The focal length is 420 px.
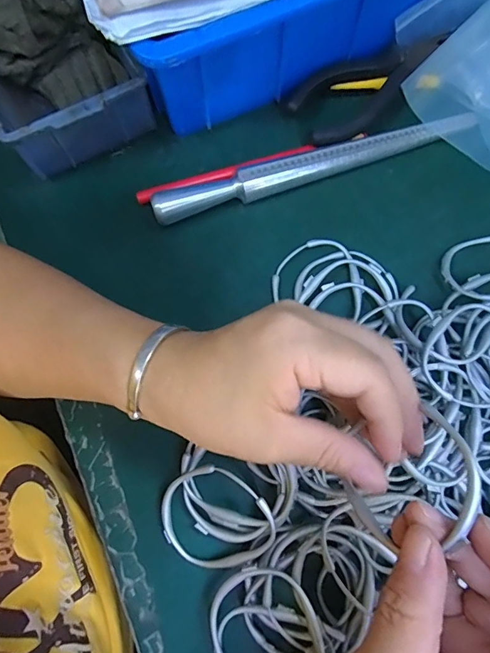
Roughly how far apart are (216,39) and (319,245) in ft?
0.436

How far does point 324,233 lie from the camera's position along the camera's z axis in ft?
0.929

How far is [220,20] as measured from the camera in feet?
0.739

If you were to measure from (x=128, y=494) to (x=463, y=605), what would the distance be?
190 mm

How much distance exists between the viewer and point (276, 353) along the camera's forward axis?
6.31 inches

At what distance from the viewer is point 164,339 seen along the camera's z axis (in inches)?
7.71

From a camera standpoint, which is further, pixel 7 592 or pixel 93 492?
pixel 93 492

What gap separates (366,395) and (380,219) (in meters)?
0.169

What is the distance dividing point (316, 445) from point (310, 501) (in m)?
0.074

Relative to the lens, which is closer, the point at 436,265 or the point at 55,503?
the point at 55,503

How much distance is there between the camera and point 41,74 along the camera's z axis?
281mm

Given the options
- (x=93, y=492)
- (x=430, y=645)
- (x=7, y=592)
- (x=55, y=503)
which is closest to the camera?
(x=430, y=645)

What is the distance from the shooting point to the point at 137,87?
0.252 metres

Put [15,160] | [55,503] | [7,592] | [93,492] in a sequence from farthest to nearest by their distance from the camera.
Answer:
1. [15,160]
2. [93,492]
3. [55,503]
4. [7,592]

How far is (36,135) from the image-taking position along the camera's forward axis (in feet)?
0.816

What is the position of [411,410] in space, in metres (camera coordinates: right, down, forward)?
(0.072, 0.037, 0.181)

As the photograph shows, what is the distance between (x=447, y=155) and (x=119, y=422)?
0.293 meters

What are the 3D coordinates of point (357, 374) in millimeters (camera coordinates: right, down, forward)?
(43, 18, 160)

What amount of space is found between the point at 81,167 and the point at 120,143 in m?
0.033

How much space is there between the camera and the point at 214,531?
0.242 metres

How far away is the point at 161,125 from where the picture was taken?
299 millimetres

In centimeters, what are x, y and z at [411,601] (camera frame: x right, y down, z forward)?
(5.8, 9.5, 14.5)

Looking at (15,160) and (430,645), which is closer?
(430,645)
